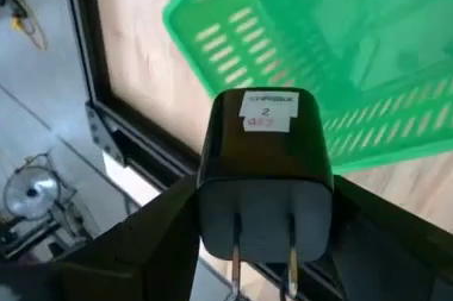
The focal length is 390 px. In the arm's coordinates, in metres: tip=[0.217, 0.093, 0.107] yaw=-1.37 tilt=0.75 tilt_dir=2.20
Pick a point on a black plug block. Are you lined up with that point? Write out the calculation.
Black plug block: at (262, 151)
Spot straight below the gripper: (266, 194)
Error right in the image ≈ 0.002 m
Error up in the image ≈ 0.021 m
Image right, in the arm's axes = (cos(yaw), sin(yaw)) = (cos(-1.37), sin(-1.37)) = (0.199, -0.980)
Image up, in the arm's axes = (-sin(yaw), cos(yaw)) = (0.980, 0.199)
Move = error right × image right + error up × image up = 0.002 × (0.199, -0.980) + 0.021 × (0.980, 0.199) = (0.021, 0.002) m
Target = tip + move = (0.217, 0.093) + (0.021, 0.002) = (0.238, 0.095) m
Distance to move = √(0.021² + 0.002²) = 0.021 m
Lined up (within 0.02 m)? 0.021 ≥ 0.02, so no
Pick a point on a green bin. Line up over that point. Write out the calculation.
Green bin: at (384, 39)
Spot straight below the gripper: (266, 194)
Error right in the image ≈ -0.016 m (measured parallel to the ground, though from here the point appears right of the landing spot)
Error up in the image ≈ 0.000 m
Image right, in the arm's axes = (cos(yaw), sin(yaw)) = (cos(-1.37), sin(-1.37)) = (0.199, -0.980)
Image up, in the arm's axes = (-sin(yaw), cos(yaw)) = (0.980, 0.199)
Move = error right × image right + error up × image up = -0.016 × (0.199, -0.980) + 0.000 × (0.980, 0.199) = (-0.003, 0.016) m
Target = tip + move = (0.217, 0.093) + (-0.003, 0.016) = (0.214, 0.109) m
Distance to move = √((-0.003)² + 0.016²) = 0.016 m
Lined up before the move (within 0.02 m)? 0.016 < 0.02, so yes
